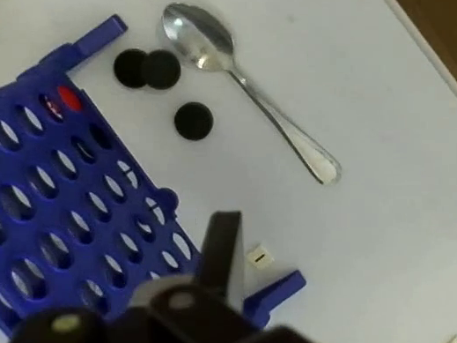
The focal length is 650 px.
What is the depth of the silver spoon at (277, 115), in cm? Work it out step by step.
True size ≈ 19.3 cm
Edge pixels: (168, 6), (339, 177)
Size in the image = √((339 - 168)² + (177 - 6)²) = 242 px
Distance from the camera = focal length × true size / size in the image = 650 × 19.3 / 242 = 51.8 cm
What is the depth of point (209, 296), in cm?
11.7
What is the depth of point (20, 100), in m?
0.406
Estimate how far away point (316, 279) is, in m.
0.570
